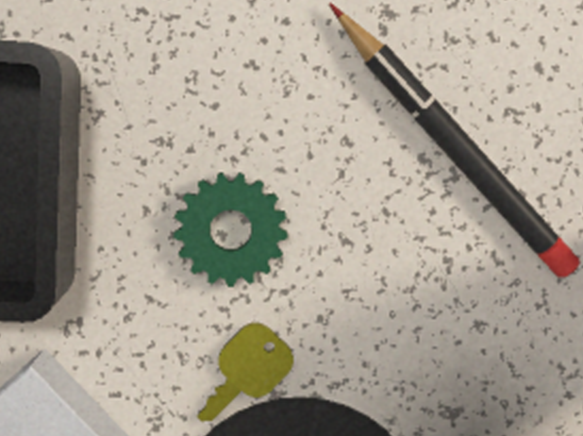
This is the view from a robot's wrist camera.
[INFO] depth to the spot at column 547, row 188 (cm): 34.7
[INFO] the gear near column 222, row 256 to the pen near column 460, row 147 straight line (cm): 9.3
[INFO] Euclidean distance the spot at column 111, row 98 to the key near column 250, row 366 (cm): 11.0
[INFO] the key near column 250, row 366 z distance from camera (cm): 34.4
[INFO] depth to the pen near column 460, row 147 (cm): 33.3
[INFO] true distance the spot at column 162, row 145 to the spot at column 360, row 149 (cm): 7.2
